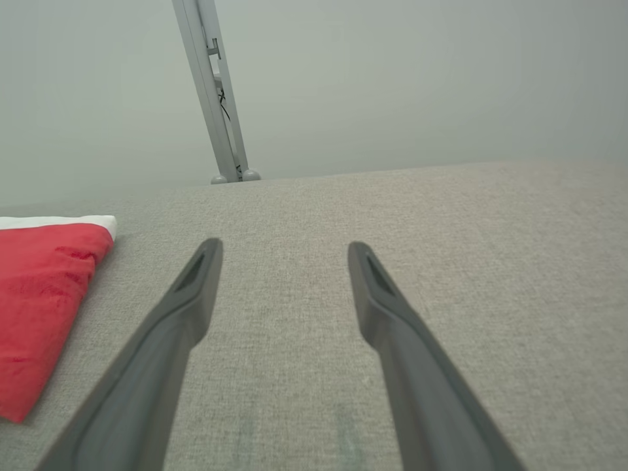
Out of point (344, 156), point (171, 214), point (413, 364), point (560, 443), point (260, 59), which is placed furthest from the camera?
point (344, 156)

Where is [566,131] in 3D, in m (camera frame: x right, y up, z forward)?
(0.471, 0.196, 0.620)

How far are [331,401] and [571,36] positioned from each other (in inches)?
27.24

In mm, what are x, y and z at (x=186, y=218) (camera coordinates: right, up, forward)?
(-131, 18, 319)

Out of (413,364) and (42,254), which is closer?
(413,364)

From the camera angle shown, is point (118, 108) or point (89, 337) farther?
point (118, 108)

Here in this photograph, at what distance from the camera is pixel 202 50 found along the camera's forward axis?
0.56 m

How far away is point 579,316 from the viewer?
19.5 cm

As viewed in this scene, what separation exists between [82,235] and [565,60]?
750 mm

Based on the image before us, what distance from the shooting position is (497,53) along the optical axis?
554mm

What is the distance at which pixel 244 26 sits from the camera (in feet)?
1.78

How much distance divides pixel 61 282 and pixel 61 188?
685 mm

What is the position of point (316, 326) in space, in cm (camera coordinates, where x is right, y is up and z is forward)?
(0.1, -5.6, 19.8)

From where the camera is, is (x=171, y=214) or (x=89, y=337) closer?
(x=89, y=337)

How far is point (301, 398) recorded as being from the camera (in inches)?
6.46

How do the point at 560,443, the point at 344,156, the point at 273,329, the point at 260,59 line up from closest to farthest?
the point at 560,443
the point at 273,329
the point at 260,59
the point at 344,156

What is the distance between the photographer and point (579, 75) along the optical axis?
0.57m

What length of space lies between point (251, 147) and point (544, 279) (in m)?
0.57

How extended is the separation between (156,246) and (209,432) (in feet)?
0.58

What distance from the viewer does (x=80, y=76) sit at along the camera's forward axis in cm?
57.1

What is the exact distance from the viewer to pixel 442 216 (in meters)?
0.29

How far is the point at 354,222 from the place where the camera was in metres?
0.29
